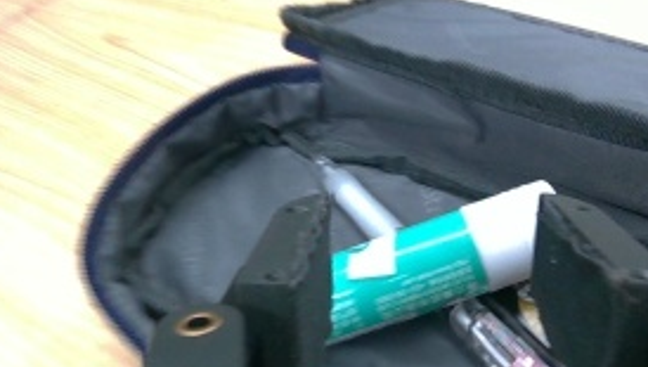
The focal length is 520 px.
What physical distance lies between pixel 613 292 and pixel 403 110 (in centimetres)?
13.5

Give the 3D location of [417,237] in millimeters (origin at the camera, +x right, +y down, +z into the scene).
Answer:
(27, 16, 146)

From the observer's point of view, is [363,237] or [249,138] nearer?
[363,237]

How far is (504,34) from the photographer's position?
0.205 metres

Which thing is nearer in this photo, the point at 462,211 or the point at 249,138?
the point at 462,211

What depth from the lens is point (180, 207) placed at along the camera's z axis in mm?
204

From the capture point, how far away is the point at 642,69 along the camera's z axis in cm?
17.1

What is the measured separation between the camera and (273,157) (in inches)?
8.69

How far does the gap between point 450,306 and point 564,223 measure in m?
0.080

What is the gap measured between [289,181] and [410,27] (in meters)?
0.080

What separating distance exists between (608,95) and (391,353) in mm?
103

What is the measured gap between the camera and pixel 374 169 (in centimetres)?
20.5

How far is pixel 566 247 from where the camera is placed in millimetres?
79

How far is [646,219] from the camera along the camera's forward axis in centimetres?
15.1

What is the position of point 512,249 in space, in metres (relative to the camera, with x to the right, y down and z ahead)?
(0.051, 0.018, 0.133)

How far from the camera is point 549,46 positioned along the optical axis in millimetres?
194

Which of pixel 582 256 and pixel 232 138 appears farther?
pixel 232 138

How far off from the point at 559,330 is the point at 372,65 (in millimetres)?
133

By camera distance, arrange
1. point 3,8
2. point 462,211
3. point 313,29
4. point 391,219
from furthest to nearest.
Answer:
1. point 3,8
2. point 313,29
3. point 391,219
4. point 462,211

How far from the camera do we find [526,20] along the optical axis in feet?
0.729

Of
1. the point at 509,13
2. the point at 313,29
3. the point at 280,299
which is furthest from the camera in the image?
the point at 509,13

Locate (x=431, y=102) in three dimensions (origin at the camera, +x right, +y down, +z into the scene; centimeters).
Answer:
(3.9, -2.9, 18.2)

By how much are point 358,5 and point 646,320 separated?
0.681 ft
